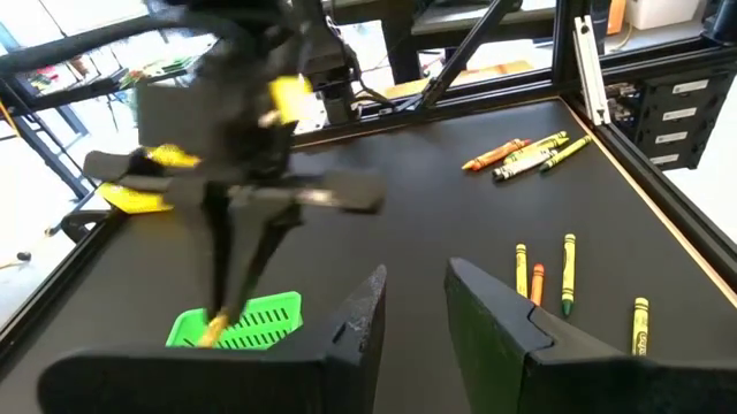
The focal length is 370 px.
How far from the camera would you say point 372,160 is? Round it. 0.56 m
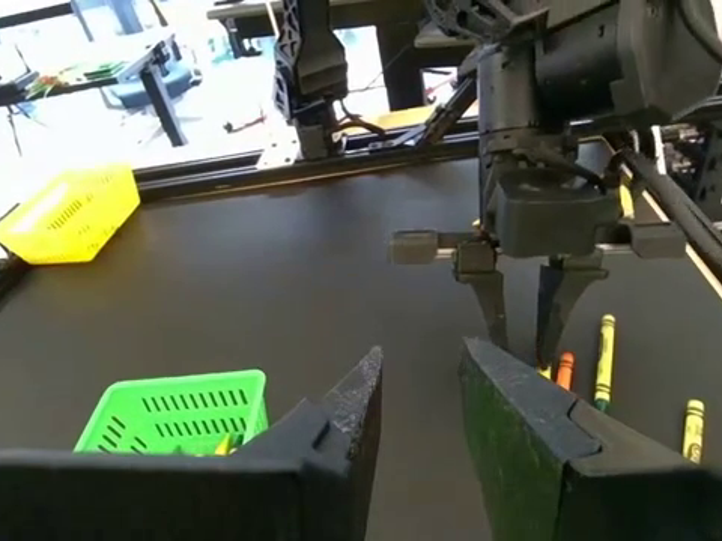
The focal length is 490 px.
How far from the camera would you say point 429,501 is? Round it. 0.29 m
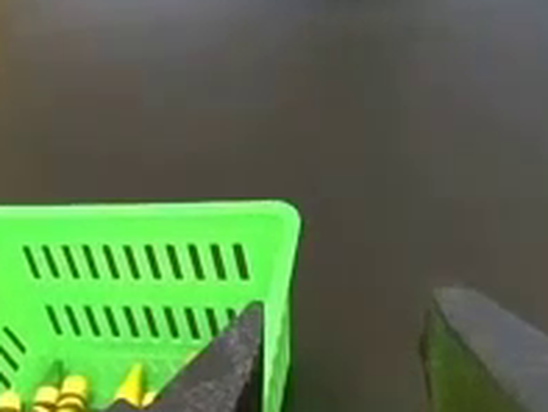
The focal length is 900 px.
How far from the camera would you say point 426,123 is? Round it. 0.36 m
